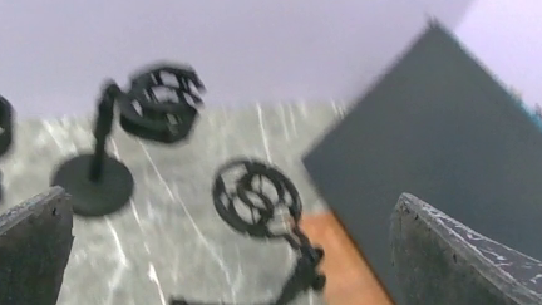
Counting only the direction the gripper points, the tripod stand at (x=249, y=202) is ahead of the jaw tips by 23cm.
